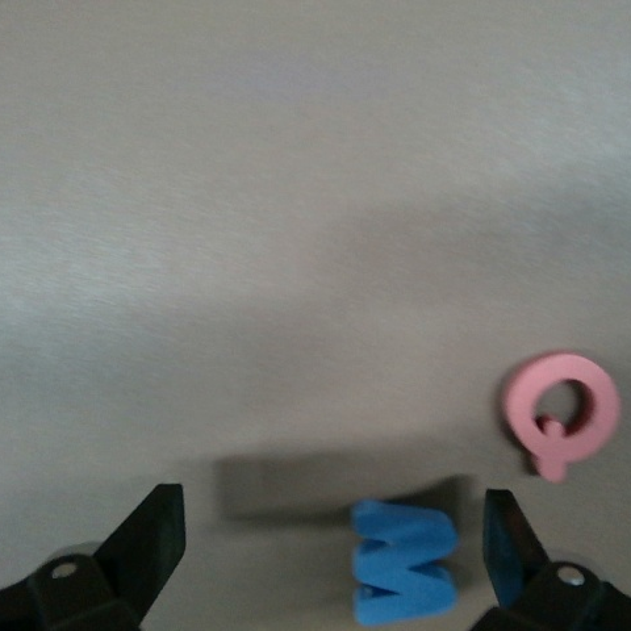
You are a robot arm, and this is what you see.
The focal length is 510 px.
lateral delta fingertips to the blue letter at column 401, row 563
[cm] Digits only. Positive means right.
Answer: 2.1
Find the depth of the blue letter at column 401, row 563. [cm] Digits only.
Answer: 15.5
